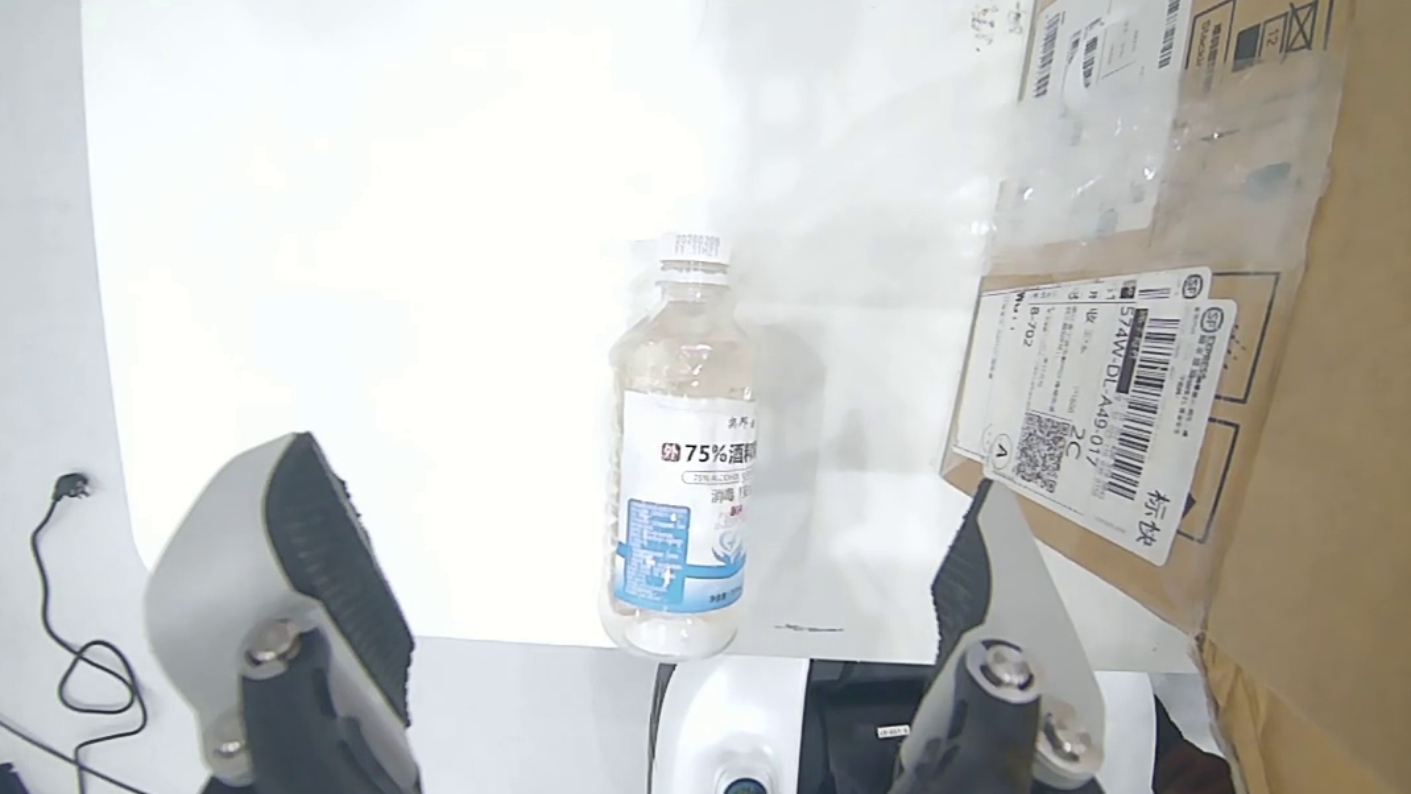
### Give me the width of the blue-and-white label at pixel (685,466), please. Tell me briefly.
In reality, the blue-and-white label at pixel (685,466) is 50 millimeters wide.

